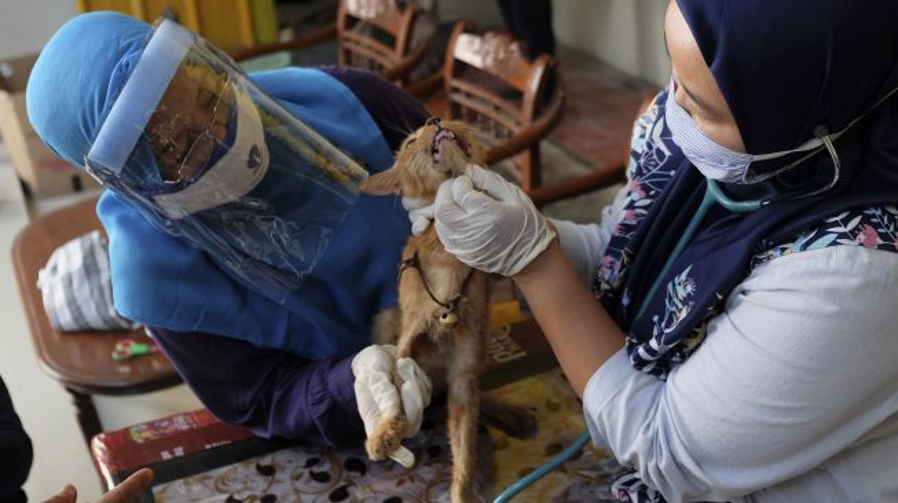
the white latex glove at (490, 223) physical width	0.1 meters
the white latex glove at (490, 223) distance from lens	1.2 meters
